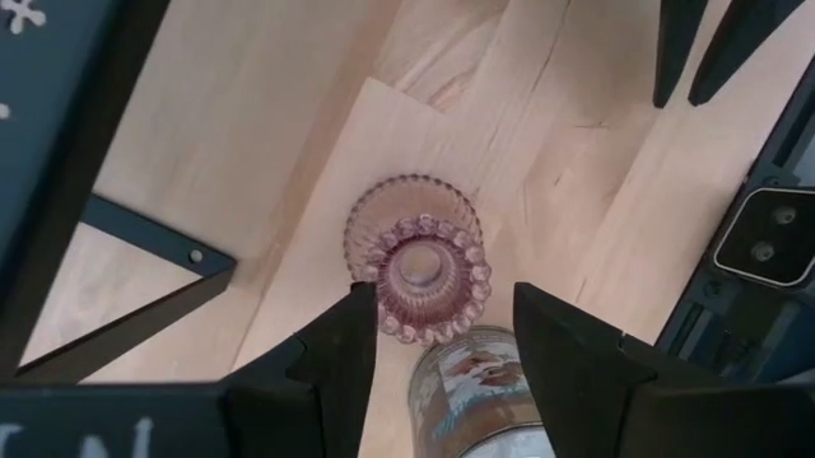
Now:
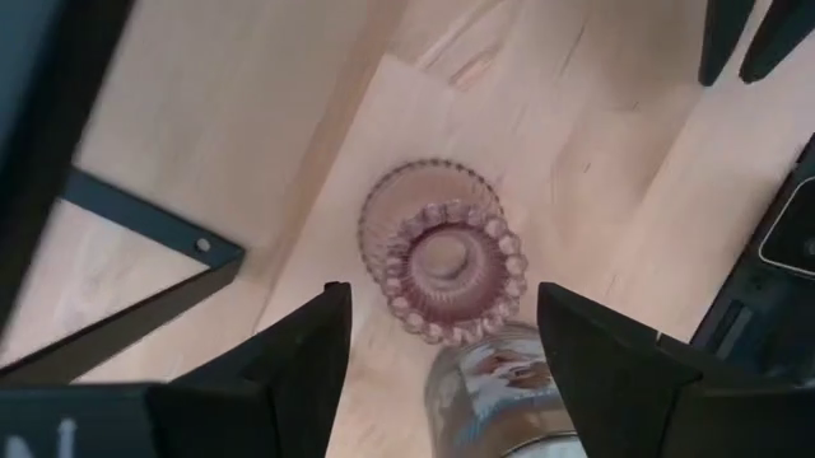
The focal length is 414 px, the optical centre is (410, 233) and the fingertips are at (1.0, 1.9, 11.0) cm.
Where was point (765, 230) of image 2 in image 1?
[720, 238]
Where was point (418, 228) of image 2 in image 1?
[393, 240]
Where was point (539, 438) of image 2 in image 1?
[507, 428]
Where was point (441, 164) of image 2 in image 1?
[420, 179]
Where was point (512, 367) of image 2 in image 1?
[486, 367]
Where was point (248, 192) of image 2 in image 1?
[240, 206]
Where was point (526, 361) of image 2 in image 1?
[499, 362]
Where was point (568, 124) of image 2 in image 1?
[538, 140]
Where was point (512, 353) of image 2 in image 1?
[487, 354]
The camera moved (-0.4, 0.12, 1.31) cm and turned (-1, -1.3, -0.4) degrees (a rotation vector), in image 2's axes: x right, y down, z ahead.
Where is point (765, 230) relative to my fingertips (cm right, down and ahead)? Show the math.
Same point in image 1: (720, 238)
Lens distortion: small
Corrected for the turn = (720, 238) rotated by (1, 1.3, 0.4) degrees = (735, 233)
Shift in x = 735 - 765 = -30 px
Pixels from centre = 735 - 410 = 325 px
Depth = (focal length * move right - pixels from centre * move ahead) / shift = (414 * (-0.4) - 325 * 1.31) / (-30) = (-165.6 - 425.75) / (-30) = -591.35 / (-30) = 19.7 cm
Right of the camera ~ 17.2 cm
Down from the camera ~ -0.1 cm
Offset = (right, down, depth) - fingertips = (17.2, -0.1, 19.7) - (1.0, 1.9, 11.0) = (16.2, -2.0, 8.7) cm
Is that point where the fingertips would close? no
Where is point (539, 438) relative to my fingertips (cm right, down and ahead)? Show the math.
Same point in image 1: (507, 428)
Lens distortion: small
Corrected for the turn = (507, 428) rotated by (1, 1.3, 0.4) degrees = (515, 421)
Shift in x = 515 - 539 = -24 px
Pixels from centre = 515 - 410 = 105 px
Depth = (focal length * move right - pixels from centre * move ahead) / shift = (414 * (-0.4) - 105 * 1.31) / (-24) = (-165.6 - 137.55) / (-24) = -303.15 / (-24) = 12.6 cm
Right of the camera = (x - centre x) * depth / focal length = (539 - 410) * 12.6 / 414 = 3.9 cm
Down from the camera = (y - centre y) * depth / focal length = (438 - 233) * 12.6 / 414 = 6.2 cm
Offset = (right, down, depth) - fingertips = (3.9, 6.2, 12.6) - (1.0, 1.9, 11.0) = (2.9, 4.3, 1.6) cm
Is that point where the fingertips would close? no
